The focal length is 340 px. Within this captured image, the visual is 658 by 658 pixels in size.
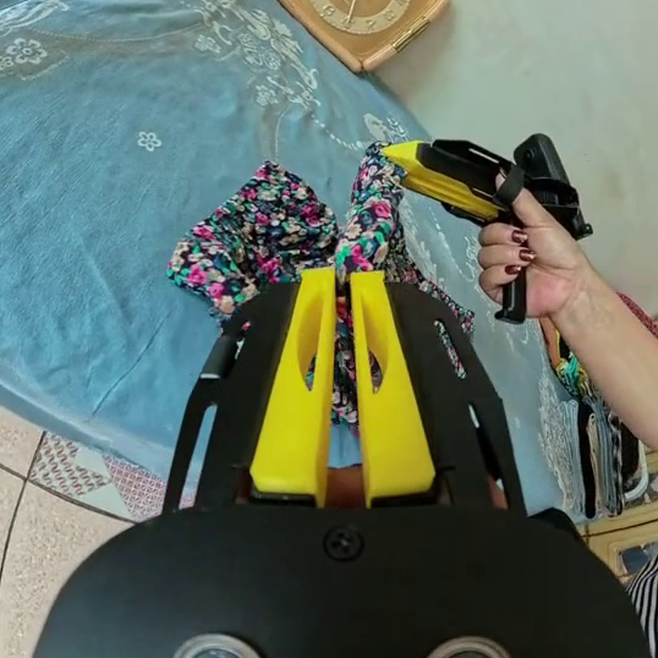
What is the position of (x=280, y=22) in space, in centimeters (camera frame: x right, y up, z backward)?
(-12.6, 71.5, -60.6)

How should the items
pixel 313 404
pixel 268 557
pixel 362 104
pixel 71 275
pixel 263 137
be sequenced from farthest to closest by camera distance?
pixel 362 104, pixel 263 137, pixel 71 275, pixel 313 404, pixel 268 557

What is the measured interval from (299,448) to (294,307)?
46 millimetres

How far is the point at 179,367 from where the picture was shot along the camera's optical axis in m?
0.28

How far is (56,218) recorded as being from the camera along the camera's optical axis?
0.758 ft

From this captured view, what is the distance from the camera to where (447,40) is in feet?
2.42

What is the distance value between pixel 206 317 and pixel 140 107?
0.26 meters

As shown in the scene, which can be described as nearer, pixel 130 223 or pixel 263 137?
pixel 130 223

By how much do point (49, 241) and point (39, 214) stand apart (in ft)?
0.09

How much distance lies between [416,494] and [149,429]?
0.25 m

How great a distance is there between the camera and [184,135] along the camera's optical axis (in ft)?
1.14

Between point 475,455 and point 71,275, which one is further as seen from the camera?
point 71,275

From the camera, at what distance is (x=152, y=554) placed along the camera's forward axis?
0.05 meters

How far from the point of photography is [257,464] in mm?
69

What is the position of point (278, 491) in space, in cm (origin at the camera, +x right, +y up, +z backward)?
(-1.1, -3.3, -6.7)

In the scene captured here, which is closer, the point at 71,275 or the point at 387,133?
the point at 71,275

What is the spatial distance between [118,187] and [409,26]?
0.92 meters

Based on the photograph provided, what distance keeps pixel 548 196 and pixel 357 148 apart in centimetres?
47.2

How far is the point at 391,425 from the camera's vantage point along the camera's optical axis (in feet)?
0.25

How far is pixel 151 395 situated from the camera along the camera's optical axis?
0.26 meters

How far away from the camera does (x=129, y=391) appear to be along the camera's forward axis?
0.25 metres

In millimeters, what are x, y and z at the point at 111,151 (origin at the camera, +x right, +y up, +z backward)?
(-223, 171, -278)

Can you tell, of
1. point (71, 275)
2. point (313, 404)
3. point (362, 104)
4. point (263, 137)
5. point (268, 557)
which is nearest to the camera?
point (268, 557)
